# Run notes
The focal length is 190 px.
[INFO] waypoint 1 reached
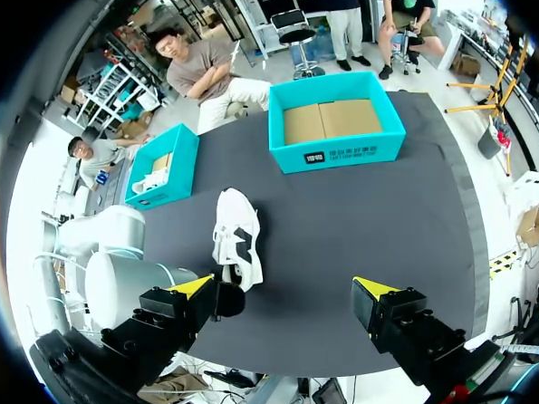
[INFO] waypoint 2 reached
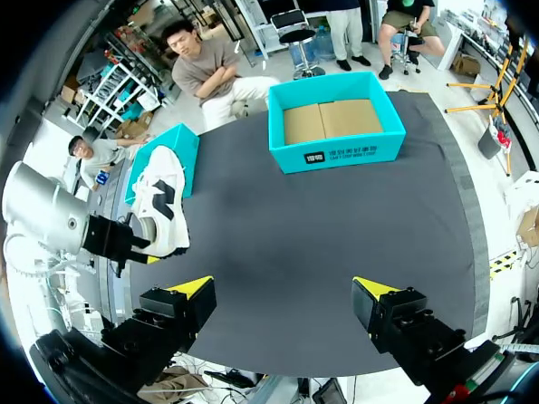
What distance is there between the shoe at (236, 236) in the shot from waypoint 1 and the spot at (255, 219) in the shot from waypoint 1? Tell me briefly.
About 75 millimetres.
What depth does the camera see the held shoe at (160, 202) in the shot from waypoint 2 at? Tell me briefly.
The depth is 385 millimetres.
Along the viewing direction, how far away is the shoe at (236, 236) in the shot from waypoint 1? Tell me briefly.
478 millimetres or so.
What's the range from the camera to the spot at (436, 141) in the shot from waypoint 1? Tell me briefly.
453 millimetres from the camera.
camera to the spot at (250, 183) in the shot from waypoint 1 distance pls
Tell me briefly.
Roughly 649 millimetres.
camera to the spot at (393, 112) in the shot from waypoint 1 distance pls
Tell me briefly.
Depth: 410 millimetres.
